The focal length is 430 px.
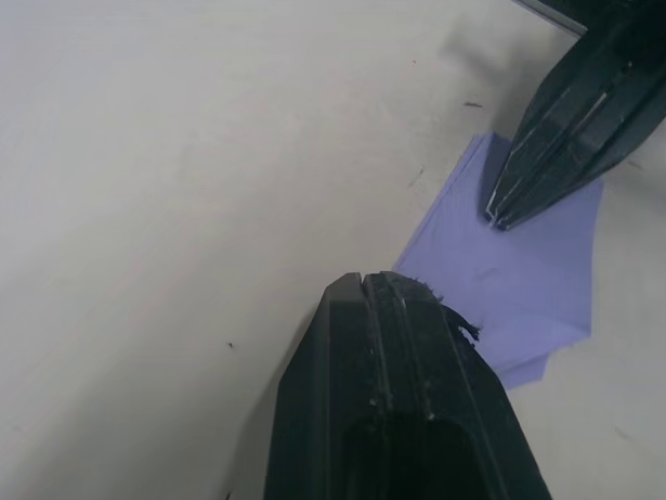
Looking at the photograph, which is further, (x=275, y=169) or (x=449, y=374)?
(x=275, y=169)

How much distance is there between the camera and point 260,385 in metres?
0.090

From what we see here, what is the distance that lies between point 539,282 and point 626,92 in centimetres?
5.2

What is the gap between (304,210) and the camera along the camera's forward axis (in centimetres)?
11.4

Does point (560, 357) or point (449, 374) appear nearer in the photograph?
point (449, 374)

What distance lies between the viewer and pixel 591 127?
0.345 feet

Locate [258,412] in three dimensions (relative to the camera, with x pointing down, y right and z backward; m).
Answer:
(0.034, -0.016, -0.089)

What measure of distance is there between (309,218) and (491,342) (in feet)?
0.177

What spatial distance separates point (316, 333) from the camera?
72mm

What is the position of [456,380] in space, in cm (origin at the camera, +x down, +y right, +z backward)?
(1.9, 1.8, -6.1)

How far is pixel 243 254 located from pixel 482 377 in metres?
0.063

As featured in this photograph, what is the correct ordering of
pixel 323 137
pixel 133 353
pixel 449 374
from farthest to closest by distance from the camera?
1. pixel 323 137
2. pixel 133 353
3. pixel 449 374

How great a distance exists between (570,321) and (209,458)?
88 mm

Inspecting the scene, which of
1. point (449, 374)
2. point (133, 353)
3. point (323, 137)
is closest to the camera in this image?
point (449, 374)

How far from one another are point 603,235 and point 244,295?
0.334 feet

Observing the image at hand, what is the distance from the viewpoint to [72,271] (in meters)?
0.099

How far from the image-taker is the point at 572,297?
0.351ft

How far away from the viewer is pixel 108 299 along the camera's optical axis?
9.6cm

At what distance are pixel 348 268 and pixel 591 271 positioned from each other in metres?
0.067

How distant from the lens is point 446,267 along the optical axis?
107 mm

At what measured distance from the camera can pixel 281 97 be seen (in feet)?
0.432

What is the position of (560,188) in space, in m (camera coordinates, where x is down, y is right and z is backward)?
(-0.016, 0.058, -0.107)
